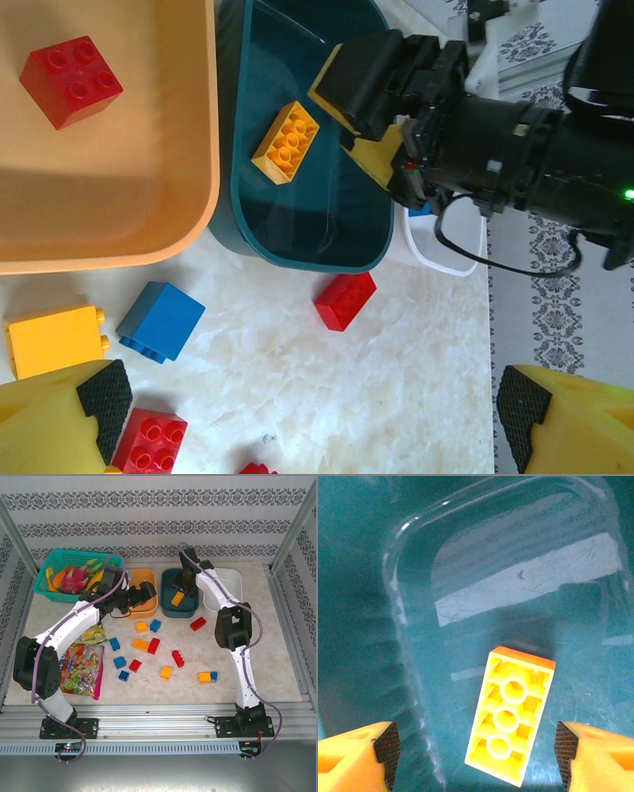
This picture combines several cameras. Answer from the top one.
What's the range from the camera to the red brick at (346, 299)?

Its depth is about 36.1 centimetres.

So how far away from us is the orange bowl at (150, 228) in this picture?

It's roughly 24.7 centimetres from the lens.

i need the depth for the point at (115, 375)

It's roughly 8.8 centimetres from the lens.

